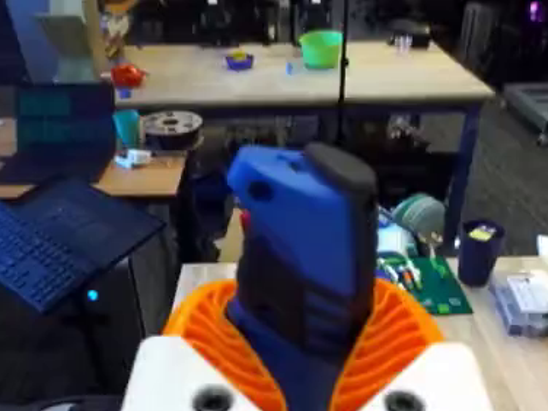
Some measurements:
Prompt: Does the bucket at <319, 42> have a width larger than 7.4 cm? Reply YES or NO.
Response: YES

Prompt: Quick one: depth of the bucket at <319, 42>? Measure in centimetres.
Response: ~244.9 cm

